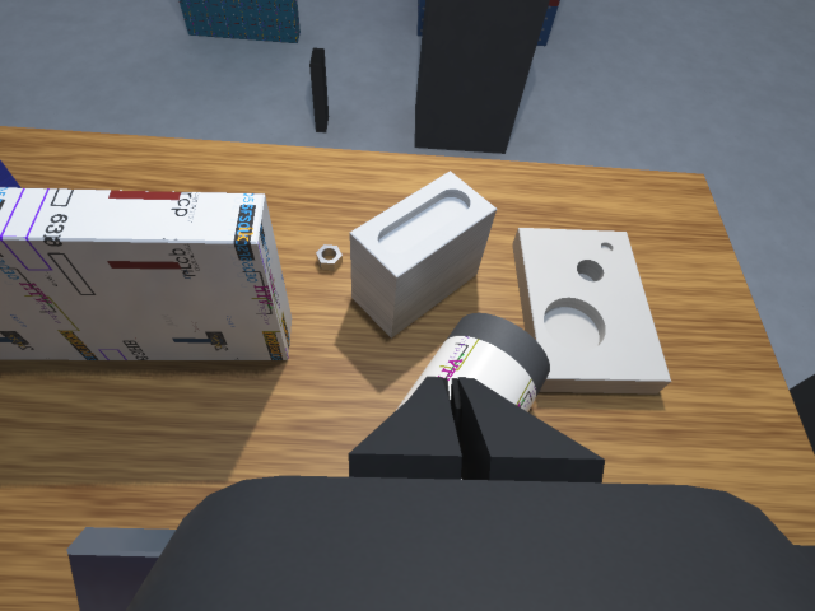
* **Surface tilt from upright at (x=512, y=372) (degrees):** 65
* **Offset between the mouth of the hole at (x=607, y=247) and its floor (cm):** 0.3
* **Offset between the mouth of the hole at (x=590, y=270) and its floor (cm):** 1.3
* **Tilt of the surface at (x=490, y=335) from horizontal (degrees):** 14
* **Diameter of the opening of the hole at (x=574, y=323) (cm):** 3.2
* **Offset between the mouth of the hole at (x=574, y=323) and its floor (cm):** 0.9
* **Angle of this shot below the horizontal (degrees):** 57
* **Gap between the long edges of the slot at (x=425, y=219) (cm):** 1.7
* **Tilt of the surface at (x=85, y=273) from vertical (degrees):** 0
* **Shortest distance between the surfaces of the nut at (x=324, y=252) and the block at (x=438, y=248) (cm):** 2.0
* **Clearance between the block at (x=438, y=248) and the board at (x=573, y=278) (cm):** 2.3
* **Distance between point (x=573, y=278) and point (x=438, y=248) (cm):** 9.0
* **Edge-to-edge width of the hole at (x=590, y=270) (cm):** 1.5
